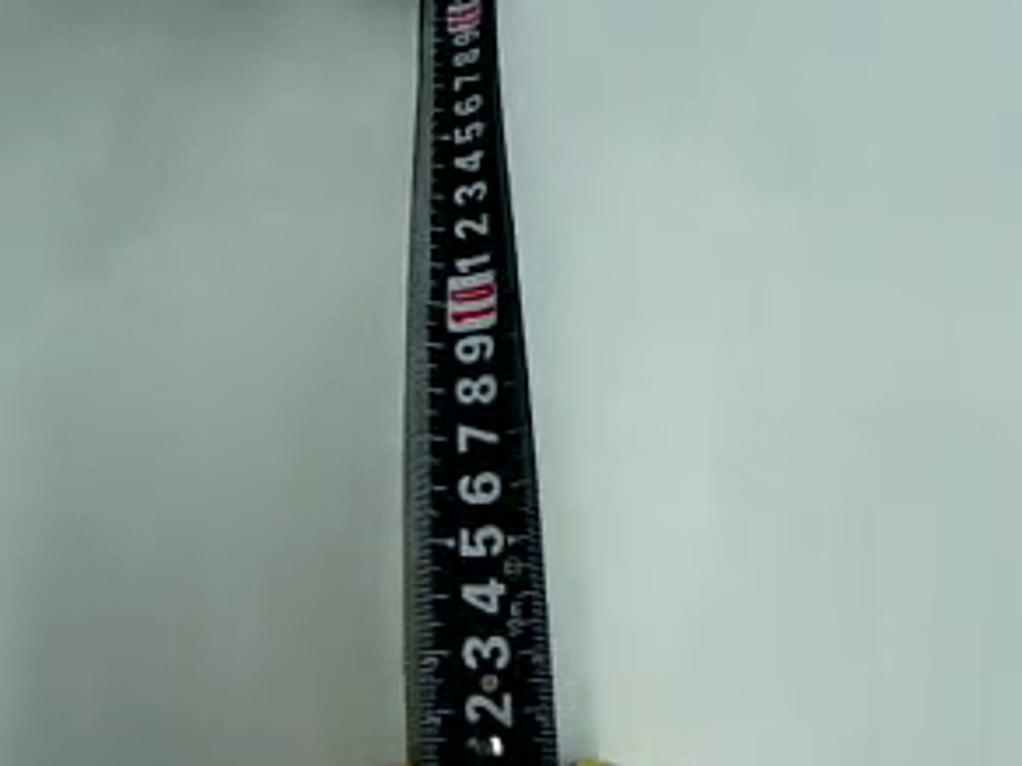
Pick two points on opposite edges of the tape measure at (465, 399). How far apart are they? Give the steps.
True size ≈ 2.3 cm
Opposite edges: (412, 401), (528, 398)
Apparent size = √((528 − 412)² + (401 − 398)²) = 116 px
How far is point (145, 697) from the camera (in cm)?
13.1
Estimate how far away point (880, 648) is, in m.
0.138
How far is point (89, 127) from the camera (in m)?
0.187
